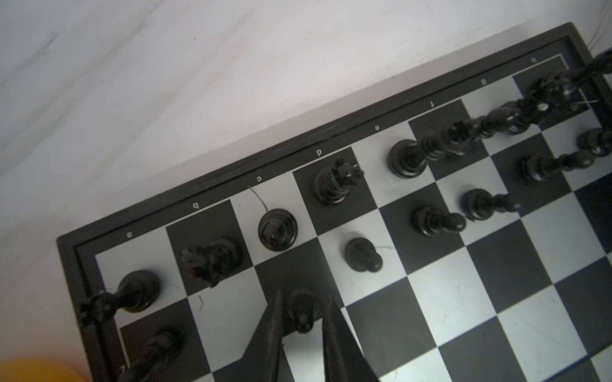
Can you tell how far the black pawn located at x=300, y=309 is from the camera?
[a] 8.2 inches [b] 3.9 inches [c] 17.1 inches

[b]

